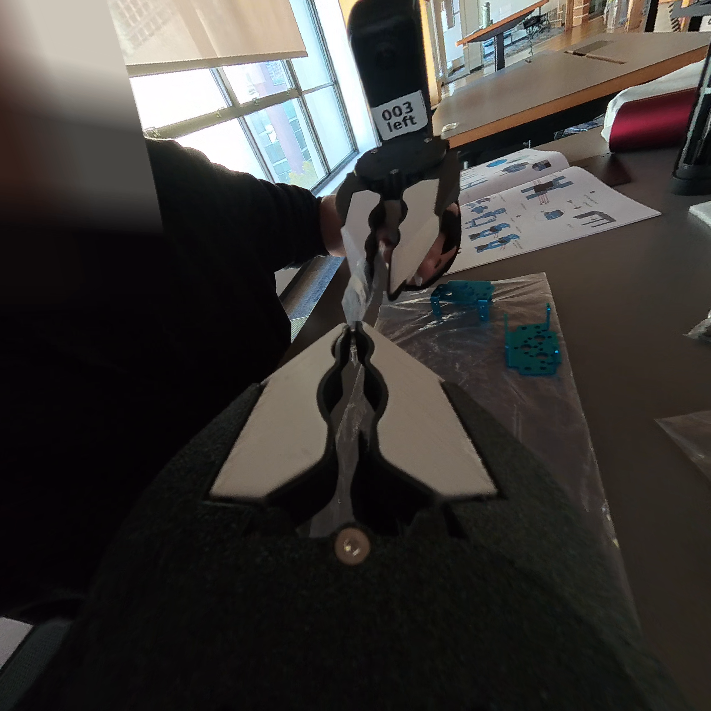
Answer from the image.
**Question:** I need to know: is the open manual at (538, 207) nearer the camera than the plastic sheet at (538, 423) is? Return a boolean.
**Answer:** false

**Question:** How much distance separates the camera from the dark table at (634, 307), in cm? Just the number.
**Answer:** 24.1

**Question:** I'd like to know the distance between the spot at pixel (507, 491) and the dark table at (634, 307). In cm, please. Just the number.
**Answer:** 27.0

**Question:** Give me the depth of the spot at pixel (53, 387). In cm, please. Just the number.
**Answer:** 22.7

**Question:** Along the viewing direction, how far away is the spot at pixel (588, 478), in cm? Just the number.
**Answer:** 16.9

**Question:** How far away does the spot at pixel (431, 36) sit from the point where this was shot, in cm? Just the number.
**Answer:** 426.5

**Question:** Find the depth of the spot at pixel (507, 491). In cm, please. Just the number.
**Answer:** 6.4

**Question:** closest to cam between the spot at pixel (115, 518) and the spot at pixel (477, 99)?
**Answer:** spot at pixel (115, 518)

